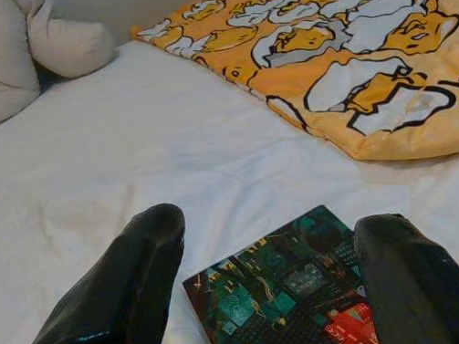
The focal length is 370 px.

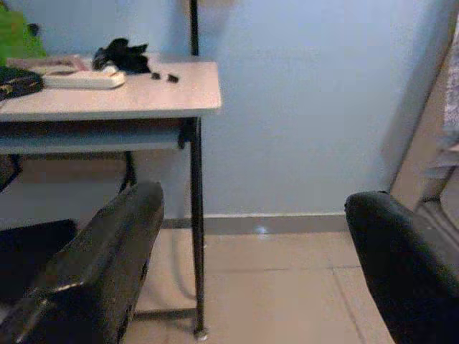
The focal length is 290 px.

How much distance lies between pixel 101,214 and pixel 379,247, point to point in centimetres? Roughly 7.5 cm
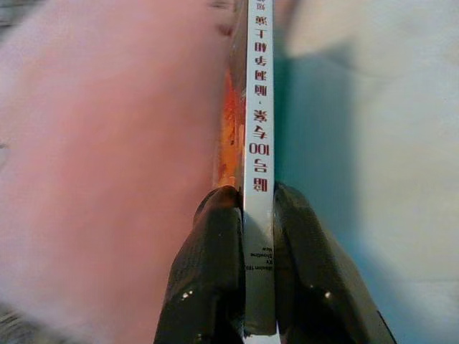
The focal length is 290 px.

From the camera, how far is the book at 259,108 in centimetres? Roughly 9.1 cm
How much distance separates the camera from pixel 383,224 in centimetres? Roughly 15.7 cm
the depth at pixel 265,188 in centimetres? Roughly 8.3 cm
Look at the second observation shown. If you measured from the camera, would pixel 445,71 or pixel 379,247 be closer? Pixel 379,247
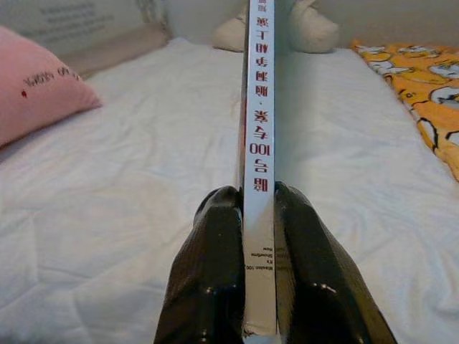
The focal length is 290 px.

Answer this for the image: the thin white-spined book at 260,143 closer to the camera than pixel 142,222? Yes
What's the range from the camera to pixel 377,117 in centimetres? Roughly 56.3 cm
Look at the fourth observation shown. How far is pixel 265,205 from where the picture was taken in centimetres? Roughly 8.7 cm
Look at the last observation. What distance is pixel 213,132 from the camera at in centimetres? Roughly 50.5 cm
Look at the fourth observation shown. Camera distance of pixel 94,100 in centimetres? Roughly 58.6 cm
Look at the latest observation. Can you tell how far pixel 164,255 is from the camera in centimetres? Roughly 29.7 cm
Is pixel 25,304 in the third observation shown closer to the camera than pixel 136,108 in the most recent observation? Yes
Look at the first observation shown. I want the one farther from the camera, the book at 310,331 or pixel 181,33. Pixel 181,33
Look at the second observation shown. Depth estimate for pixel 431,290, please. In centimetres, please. Roughly 6.1 cm
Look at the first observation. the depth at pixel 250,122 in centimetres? Roughly 51.5 cm
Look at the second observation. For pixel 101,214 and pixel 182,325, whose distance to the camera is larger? Pixel 182,325
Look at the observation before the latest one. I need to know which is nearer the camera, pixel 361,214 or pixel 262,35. Pixel 262,35
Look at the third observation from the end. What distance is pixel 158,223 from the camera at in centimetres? Roughly 9.5 cm
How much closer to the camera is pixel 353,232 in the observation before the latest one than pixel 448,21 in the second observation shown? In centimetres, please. 65.2 cm
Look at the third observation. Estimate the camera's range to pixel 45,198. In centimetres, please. Roughly 17.0 cm
